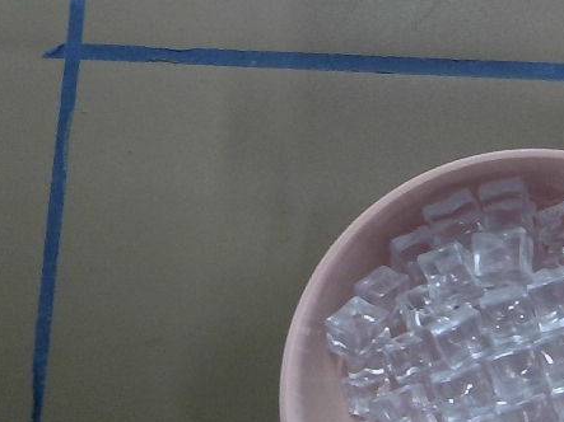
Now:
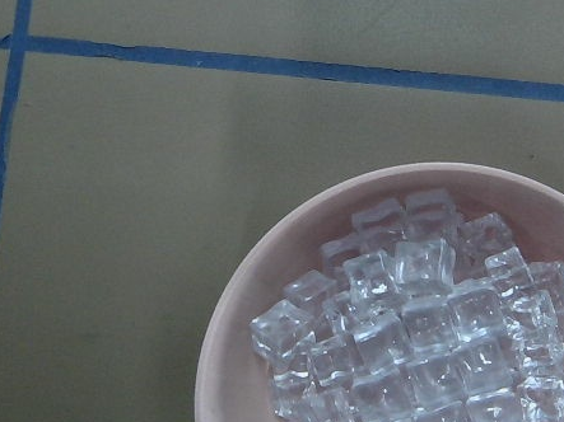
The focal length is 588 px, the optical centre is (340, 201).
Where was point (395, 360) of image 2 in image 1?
[473, 354]
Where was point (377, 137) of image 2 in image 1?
[437, 129]
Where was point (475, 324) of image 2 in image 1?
[555, 315]
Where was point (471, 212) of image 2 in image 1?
[545, 201]
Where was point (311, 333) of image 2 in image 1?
[386, 329]
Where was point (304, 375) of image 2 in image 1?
[379, 372]
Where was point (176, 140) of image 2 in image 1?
[233, 141]
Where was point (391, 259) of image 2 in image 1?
[466, 252]
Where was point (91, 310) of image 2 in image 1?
[156, 315]
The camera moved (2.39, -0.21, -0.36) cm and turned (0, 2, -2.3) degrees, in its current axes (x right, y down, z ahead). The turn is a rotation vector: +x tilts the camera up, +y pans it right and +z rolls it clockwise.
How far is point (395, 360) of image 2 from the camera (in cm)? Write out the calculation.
Same point in image 1: (473, 354)
Lens distortion: small
Without the rotation = (473, 354) rotated by (0, -2, 2.3) degrees = (445, 358)
Shift in x = 445 − 395 = 50 px
Pixels from centre = 445 − 340 = 105 px
Depth = (focal length × move right − pixels from centre × move ahead) / shift = (588 × 2.39 − 105 × (-0.36)) / 50 = (1405.32 − (-37.8)) / 50 = 1443.12 / 50 = 28.9 cm
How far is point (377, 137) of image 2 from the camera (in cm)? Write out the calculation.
Same point in image 1: (437, 129)
Lens distortion: small
Without the rotation = (437, 129) rotated by (0, -2, 2.3) degrees = (419, 133)
Shift in x = 419 − 377 = 42 px
Pixels from centre = 419 − 340 = 79 px
Depth = (focal length × move right − pixels from centre × move ahead) / shift = (588 × 2.39 − 79 × (-0.36)) / 42 = (1405.32 − (-28.44)) / 42 = 1433.76 / 42 = 34.1 cm
